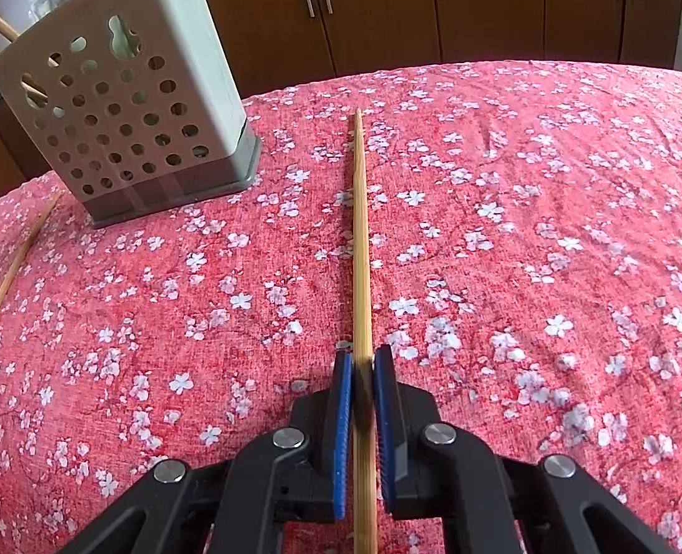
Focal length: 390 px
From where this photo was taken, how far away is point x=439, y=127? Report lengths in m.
0.220 m

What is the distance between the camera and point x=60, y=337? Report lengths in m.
0.176 m

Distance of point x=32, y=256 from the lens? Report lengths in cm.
24.1 cm

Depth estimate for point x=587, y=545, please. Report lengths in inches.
1.6 in

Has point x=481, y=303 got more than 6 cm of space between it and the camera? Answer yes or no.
yes

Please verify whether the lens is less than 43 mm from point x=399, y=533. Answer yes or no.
no

